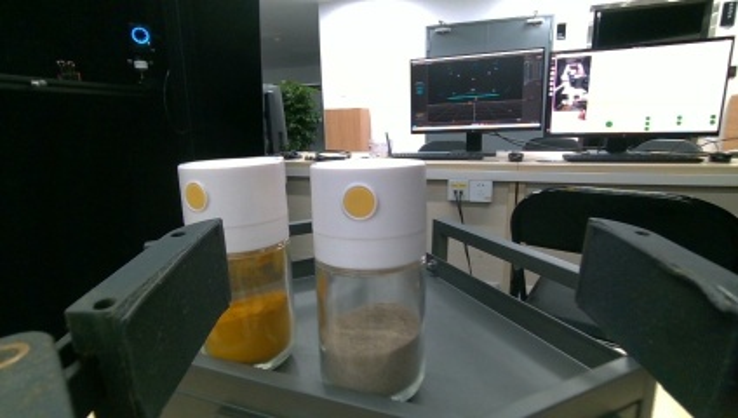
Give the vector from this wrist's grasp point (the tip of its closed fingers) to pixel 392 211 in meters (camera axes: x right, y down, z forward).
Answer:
(0.004, -0.005, 0.083)

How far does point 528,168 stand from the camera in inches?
56.94

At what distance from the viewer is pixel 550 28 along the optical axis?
3.31 meters

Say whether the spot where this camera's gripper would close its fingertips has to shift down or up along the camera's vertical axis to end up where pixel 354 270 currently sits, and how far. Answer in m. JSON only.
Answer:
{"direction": "down", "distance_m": 0.026}

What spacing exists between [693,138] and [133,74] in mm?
2248

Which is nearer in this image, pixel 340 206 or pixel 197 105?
pixel 340 206

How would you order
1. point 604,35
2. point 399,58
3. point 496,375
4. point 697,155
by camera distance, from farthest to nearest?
1. point 399,58
2. point 604,35
3. point 697,155
4. point 496,375

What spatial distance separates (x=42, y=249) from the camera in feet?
3.87

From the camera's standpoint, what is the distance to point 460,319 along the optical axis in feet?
1.12

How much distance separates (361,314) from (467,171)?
139.7cm

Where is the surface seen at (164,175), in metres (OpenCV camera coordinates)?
(-0.844, -0.141, 1.563)

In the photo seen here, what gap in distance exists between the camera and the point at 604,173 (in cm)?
135.0

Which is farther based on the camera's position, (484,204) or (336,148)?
(336,148)

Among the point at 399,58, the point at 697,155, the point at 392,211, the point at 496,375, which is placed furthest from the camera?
the point at 399,58

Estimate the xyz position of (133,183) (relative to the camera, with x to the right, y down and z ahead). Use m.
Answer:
(-0.900, -0.097, 1.443)

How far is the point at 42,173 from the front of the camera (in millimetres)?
1172

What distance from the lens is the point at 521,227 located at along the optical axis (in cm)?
97.0

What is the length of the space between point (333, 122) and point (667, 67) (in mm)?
2985

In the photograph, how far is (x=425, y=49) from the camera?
3.69 meters

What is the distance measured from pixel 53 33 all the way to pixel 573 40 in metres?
3.62

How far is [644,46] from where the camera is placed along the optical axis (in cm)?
144.3

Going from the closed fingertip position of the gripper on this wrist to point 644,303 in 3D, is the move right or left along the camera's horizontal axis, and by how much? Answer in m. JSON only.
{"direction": "right", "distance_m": 0.047}

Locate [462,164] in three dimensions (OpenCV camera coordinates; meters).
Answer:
(0.388, -0.184, 1.567)

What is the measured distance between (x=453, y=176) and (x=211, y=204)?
4.599ft

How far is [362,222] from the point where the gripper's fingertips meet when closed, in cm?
8.2

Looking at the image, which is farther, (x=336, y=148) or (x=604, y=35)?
(x=336, y=148)

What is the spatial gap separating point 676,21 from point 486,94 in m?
2.13
